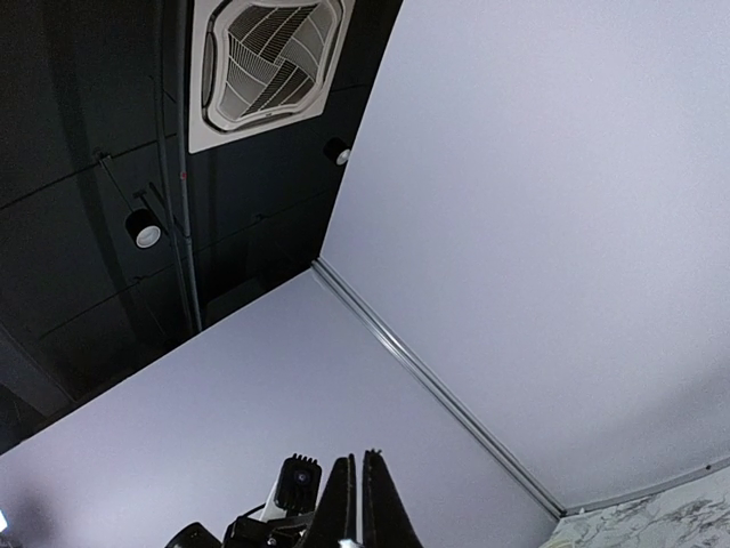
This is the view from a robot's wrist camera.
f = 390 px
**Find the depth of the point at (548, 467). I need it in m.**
Approximately 0.774 metres.

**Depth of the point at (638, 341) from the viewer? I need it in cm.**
Roughly 51.6 centimetres.

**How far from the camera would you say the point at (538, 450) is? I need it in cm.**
I'd say 77.8 centimetres.

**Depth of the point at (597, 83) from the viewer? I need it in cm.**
Depth: 41.4 centimetres.

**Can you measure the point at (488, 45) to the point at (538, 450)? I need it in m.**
Estimated: 0.831 metres.

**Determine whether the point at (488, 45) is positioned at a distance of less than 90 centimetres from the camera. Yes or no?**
Yes

